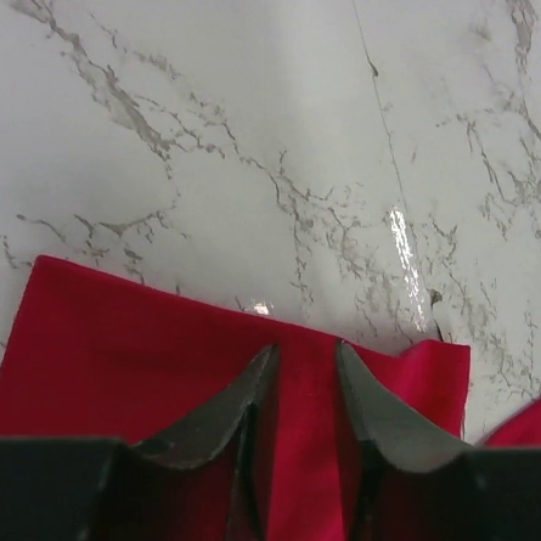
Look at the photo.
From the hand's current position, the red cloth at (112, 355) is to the left.
